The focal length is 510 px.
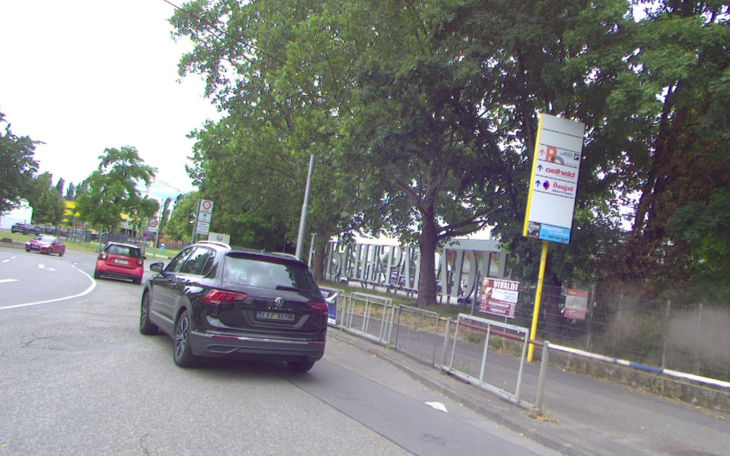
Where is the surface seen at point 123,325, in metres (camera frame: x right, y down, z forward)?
(-4.30, 1.70, 9.53)

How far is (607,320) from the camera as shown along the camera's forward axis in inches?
381

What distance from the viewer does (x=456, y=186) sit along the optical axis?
60.6 feet

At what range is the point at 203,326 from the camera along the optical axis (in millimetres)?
6072

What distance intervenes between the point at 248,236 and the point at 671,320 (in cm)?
3425

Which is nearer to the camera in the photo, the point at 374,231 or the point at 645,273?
the point at 645,273

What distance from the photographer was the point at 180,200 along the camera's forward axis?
135ft

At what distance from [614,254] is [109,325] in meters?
10.7

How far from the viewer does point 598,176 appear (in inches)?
600

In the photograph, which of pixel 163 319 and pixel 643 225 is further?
pixel 643 225

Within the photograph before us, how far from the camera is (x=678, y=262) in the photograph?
1140cm

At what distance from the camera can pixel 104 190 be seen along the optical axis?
68.3 m

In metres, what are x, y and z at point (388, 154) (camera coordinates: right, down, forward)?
(0.67, -1.89, 13.94)

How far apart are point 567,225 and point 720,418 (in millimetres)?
4561

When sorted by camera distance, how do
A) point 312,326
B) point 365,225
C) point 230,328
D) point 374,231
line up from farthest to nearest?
point 365,225 → point 374,231 → point 312,326 → point 230,328

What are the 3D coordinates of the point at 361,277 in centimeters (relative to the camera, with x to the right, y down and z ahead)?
(-13, 266, 2844)

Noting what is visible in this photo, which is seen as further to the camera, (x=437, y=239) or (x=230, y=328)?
(x=437, y=239)

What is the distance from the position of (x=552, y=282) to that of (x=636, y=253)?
6.95ft

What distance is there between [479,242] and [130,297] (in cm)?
6184

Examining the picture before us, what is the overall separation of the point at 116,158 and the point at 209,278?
216 feet

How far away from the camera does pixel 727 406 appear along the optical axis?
7472mm

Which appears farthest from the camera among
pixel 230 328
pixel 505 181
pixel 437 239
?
pixel 437 239

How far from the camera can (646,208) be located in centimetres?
1171
